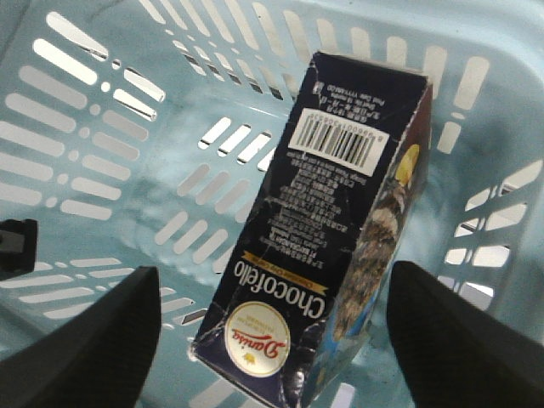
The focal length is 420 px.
Question: how much further forward from fingertips to the basket
A rough figure will do.
Answer: 0.22 meters

Question: how far should the hand go to the side and up or down to be in front of the basket
A rough figure will do.
Answer: 0.09 meters left, 0.01 meters up

